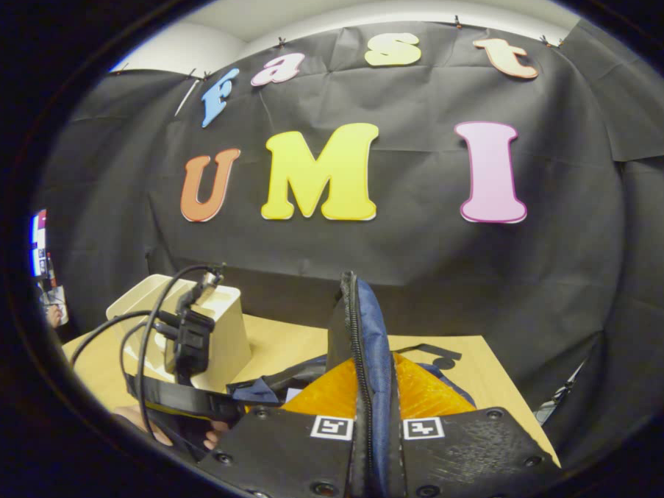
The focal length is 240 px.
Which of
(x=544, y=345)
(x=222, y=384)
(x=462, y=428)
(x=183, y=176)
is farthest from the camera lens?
(x=183, y=176)

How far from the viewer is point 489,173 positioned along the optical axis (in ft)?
1.40

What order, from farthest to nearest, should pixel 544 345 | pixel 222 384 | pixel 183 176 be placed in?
pixel 183 176 > pixel 544 345 > pixel 222 384

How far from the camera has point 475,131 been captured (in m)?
0.43

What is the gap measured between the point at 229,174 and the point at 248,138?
15.7 cm

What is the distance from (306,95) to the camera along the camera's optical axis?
649 mm

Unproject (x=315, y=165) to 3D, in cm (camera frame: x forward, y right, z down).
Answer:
(63.4, -5.3, -26.2)

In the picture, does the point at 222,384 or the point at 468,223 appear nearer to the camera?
the point at 222,384

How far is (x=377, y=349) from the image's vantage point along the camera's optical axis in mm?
123

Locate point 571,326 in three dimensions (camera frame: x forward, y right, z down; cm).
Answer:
(37.7, 64.5, 23.3)

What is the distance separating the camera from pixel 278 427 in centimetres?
6.1

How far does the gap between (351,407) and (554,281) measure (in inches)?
25.14

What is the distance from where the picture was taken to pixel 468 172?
0.46m

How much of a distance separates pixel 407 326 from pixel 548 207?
51.0cm

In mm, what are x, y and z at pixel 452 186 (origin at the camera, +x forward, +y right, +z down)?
(479, 263, -166)

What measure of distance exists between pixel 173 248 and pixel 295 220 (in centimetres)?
63.6

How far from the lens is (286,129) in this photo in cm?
67.4

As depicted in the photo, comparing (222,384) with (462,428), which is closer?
(462,428)

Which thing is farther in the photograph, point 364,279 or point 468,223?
point 364,279

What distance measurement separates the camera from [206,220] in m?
0.80

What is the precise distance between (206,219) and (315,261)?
479 mm

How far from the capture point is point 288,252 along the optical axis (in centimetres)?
66.9

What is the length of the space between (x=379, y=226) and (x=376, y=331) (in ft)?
1.50
